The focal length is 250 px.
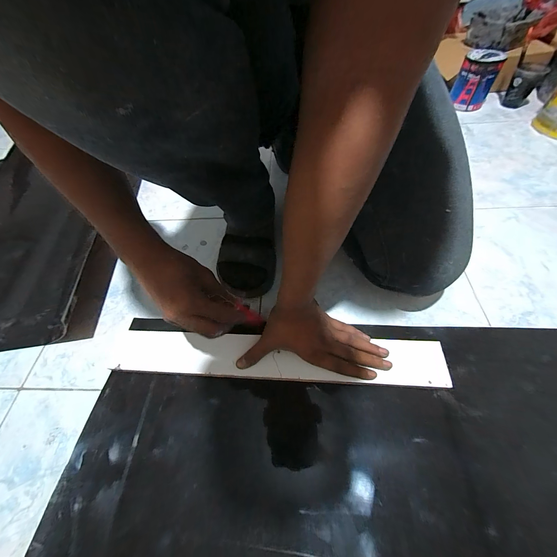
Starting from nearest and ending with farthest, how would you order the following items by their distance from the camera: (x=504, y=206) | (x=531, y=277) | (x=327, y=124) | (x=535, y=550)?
(x=327, y=124), (x=535, y=550), (x=531, y=277), (x=504, y=206)

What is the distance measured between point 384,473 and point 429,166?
1.318 ft

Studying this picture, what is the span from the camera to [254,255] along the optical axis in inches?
18.95

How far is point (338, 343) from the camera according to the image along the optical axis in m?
0.383

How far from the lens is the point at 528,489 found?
31.2cm

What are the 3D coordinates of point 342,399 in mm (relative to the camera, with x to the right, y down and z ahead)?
(94, 180, 368)

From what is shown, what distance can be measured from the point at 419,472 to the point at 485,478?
8.3 centimetres

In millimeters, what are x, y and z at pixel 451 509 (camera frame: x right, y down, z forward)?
(210, 281, 302)

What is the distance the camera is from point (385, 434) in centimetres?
34.6

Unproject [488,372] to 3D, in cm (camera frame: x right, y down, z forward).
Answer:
(32.1, 14.3, 37.9)

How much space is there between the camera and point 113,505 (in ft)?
1.059

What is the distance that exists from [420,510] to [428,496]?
0.065 ft

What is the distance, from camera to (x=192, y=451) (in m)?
0.354

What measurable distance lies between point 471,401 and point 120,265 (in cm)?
69.9

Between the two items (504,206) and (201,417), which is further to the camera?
(504,206)

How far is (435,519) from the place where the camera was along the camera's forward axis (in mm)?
297

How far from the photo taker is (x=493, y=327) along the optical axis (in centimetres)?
41.6

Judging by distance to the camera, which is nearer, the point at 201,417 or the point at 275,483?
the point at 275,483

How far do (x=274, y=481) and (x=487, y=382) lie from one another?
0.341m

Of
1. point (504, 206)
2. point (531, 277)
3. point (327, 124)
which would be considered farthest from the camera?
point (504, 206)

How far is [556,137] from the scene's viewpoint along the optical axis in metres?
0.730

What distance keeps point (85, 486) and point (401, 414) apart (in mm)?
442

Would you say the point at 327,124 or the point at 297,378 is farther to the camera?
the point at 297,378
